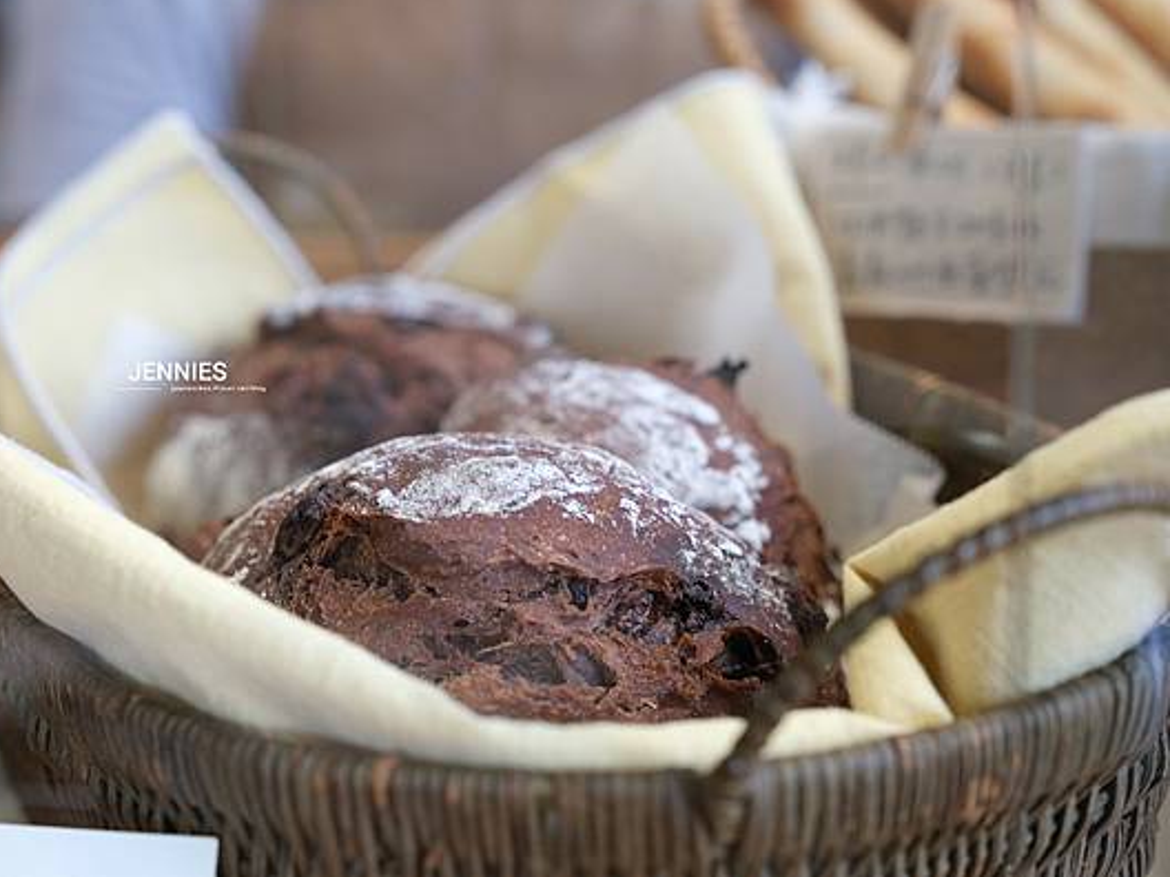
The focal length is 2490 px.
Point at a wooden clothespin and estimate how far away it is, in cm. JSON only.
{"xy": [927, 74], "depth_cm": 100.8}
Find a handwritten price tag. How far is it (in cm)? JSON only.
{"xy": [953, 220], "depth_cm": 100.9}
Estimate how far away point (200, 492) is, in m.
0.925
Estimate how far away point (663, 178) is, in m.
1.022
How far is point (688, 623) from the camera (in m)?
0.724
